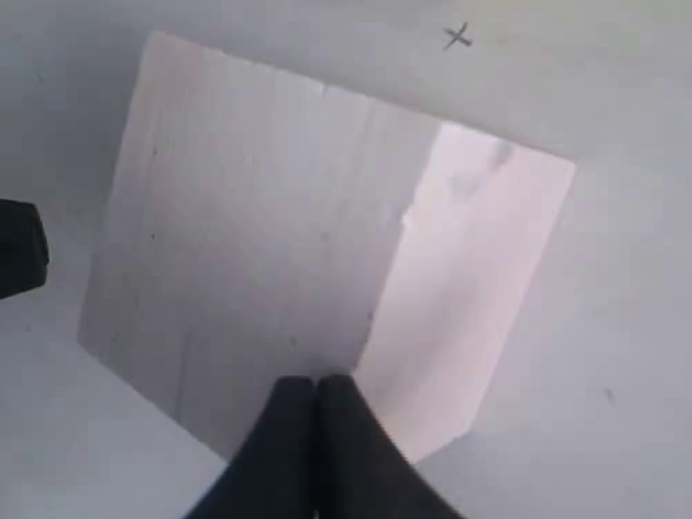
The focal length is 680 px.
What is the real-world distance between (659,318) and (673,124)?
47mm

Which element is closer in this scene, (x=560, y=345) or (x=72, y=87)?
(x=560, y=345)

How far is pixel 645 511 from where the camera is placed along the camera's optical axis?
0.573ft

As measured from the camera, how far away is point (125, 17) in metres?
0.275

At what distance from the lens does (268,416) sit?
0.329 feet

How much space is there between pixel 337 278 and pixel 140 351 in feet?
0.194

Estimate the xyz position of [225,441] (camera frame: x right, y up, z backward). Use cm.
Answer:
(-2.5, -3.8, -14.4)

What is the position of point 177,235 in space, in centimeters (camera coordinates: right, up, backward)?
(-3.8, 0.5, -15.0)

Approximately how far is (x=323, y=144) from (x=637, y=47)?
93mm

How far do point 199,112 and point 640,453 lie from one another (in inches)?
5.28

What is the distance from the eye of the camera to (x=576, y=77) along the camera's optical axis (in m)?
0.180

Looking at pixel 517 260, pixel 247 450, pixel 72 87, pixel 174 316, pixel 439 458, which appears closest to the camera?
pixel 247 450

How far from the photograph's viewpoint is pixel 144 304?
157mm

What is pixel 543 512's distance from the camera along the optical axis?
0.188m

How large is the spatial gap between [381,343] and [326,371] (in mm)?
12

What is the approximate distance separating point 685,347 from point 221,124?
0.395ft

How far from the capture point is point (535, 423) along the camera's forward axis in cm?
18.9

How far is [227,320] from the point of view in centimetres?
14.2

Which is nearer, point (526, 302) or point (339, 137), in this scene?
point (339, 137)

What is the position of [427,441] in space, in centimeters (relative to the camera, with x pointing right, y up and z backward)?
(2.0, -4.5, -17.1)

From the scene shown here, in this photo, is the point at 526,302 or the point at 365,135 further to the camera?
the point at 526,302

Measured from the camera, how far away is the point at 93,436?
0.293 metres

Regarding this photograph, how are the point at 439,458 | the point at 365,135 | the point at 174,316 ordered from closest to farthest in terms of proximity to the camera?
the point at 365,135, the point at 174,316, the point at 439,458
